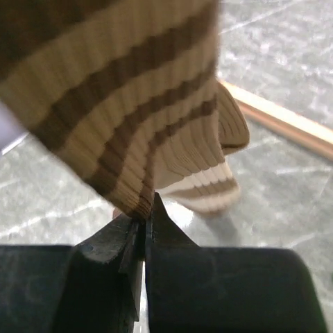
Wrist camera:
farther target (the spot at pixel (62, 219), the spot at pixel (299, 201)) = spot at pixel (62, 219)
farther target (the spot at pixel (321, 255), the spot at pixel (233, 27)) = spot at pixel (233, 27)
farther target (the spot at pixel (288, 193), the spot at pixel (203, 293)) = spot at pixel (288, 193)
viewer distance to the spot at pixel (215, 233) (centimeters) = 30.7
